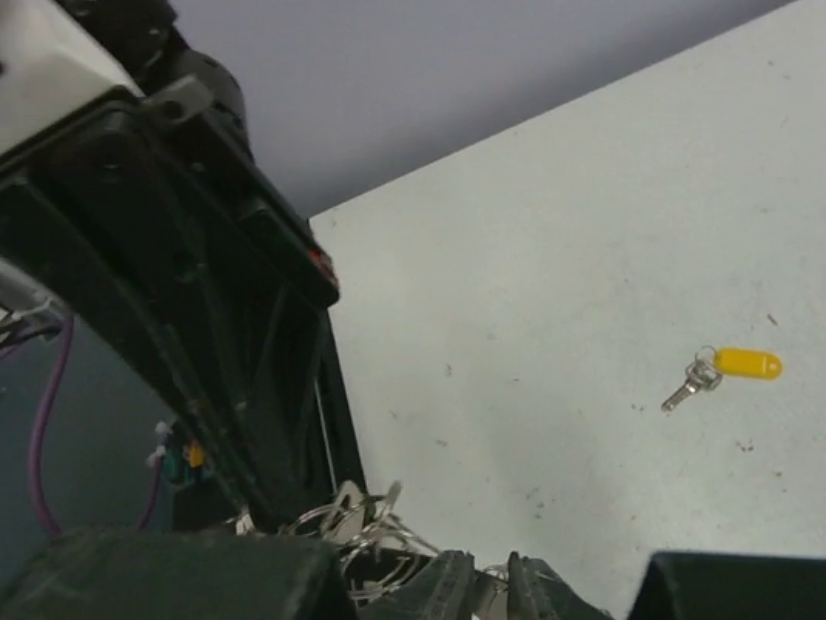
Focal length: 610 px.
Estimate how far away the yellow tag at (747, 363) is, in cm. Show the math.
Actual size ≈ 4.7 cm
Edge pixels: (714, 360), (781, 366)
Size in the image = √((781 − 714)² + (366 − 360)²) = 67 px
Distance = focal length × actual size ÷ size in the image = 610 × 4.7 ÷ 67 = 42.8 cm
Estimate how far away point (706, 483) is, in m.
0.402
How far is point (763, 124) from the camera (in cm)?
62.1
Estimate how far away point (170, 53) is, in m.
0.242
